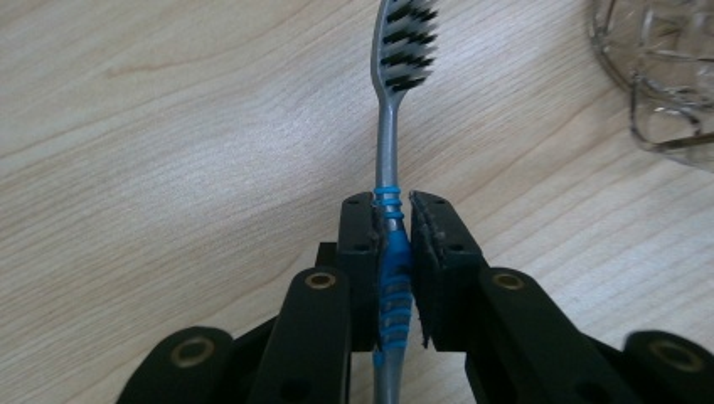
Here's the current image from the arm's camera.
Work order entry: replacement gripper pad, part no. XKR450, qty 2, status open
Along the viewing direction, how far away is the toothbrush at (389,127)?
The camera's distance to the toothbrush at (389,127) comes out to 0.090 meters.

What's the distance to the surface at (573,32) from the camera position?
The surface at (573,32) appears at a camera distance of 0.137 meters.

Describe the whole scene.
A gripper with black jaws is positioned around the handle of a grey and blue toothbrush with dark and light bristles. Below is a light surface with a wood-grain pattern. At the upper right, part of a clear object with metal wire around it is in view.

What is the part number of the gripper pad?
XKR450

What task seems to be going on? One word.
Grasping

